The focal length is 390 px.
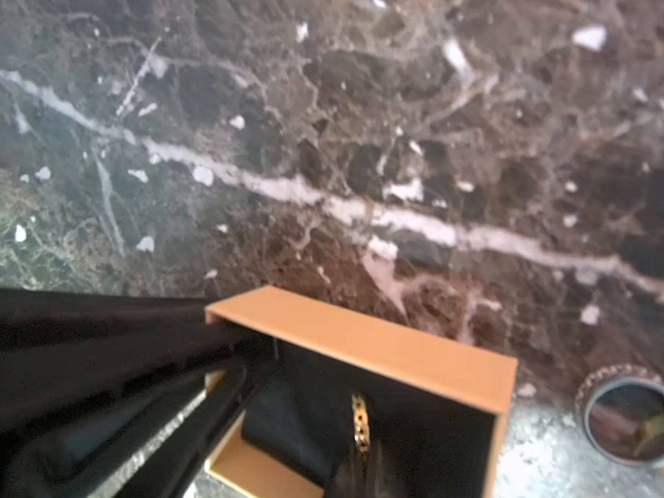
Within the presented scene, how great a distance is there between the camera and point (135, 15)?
13.0 cm

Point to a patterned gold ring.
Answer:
(357, 419)

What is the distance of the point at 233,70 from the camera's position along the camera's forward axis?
0.392 feet

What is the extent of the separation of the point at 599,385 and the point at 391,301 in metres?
0.06

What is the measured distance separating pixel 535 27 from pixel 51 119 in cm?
16.6

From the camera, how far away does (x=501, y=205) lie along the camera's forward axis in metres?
0.10

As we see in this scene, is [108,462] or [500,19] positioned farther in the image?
[108,462]

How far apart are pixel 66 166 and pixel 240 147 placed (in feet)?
0.26

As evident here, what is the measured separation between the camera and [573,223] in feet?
0.29

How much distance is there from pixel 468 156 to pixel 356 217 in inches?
1.35

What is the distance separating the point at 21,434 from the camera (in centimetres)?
6.5

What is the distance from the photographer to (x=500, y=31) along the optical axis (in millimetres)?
89

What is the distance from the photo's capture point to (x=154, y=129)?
135mm

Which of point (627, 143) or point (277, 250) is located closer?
point (627, 143)

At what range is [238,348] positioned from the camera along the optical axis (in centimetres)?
10.4

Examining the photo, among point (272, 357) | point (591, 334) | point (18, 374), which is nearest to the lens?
point (18, 374)

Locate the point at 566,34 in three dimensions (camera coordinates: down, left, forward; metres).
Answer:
(-0.045, -0.053, 0.084)

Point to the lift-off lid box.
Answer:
(368, 341)

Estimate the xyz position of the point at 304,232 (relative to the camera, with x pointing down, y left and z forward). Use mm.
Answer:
(-5, 8, 119)
